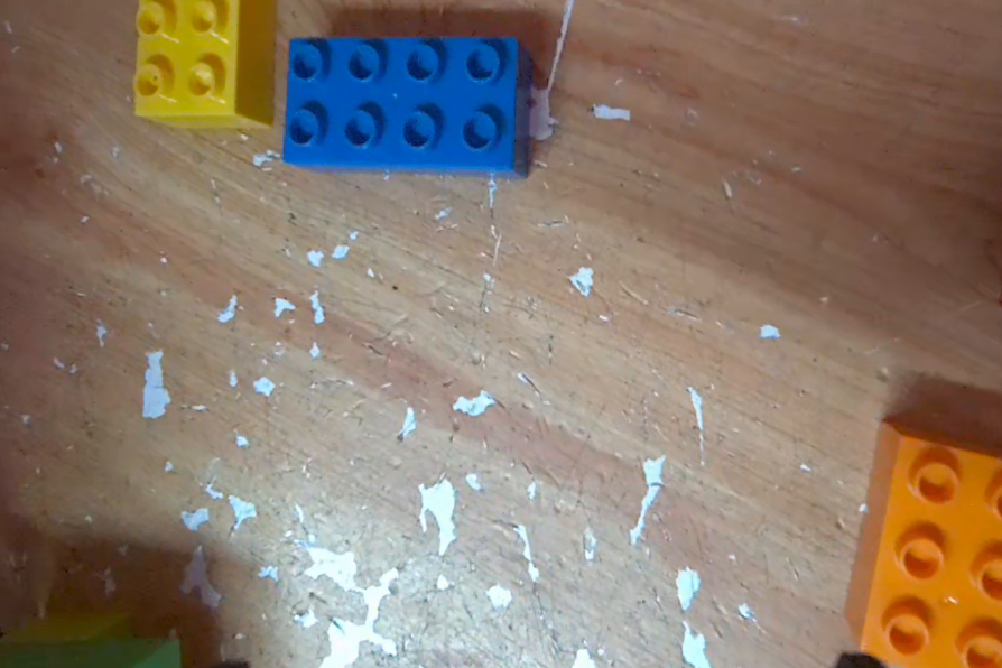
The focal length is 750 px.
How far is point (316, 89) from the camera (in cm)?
20.3
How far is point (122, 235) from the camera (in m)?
0.239
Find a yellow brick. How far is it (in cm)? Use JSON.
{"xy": [204, 52], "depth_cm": 21.3}
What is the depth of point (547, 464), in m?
0.207
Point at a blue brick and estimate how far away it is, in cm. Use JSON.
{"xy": [414, 103], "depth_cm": 19.7}
